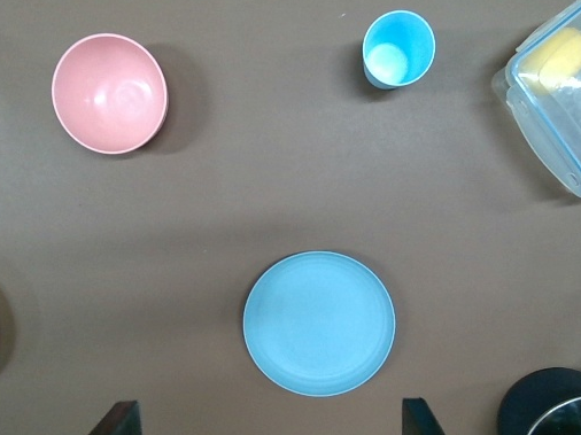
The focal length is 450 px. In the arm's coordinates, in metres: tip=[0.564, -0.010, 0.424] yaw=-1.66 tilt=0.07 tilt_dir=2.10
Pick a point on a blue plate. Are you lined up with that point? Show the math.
Blue plate: pixel (318, 313)
Where the gripper would land: (309, 238)
Gap right in the picture: about 0.012 m
Gap up in the picture: about -0.102 m
Picture right, in the arm's axes = (cos(yaw), sin(yaw)) = (cos(-1.66), sin(-1.66)) = (-0.089, -0.996)
Picture up, in the arm's axes = (-sin(yaw), cos(yaw)) = (0.996, -0.089)
Move = gap right * picture right + gap up * picture up = 0.012 * (-0.089, -0.996) + (-0.102) * (0.996, -0.089) = (-0.103, -0.003) m
New position = tip + move = (0.564, -0.010) + (-0.103, -0.003) = (0.461, -0.013) m
Distance to move = sqrt((-0.103)^2 + (-0.003)^2) = 0.103 m
Lined up (within 0.02 m)? 0.103 >= 0.02, so no
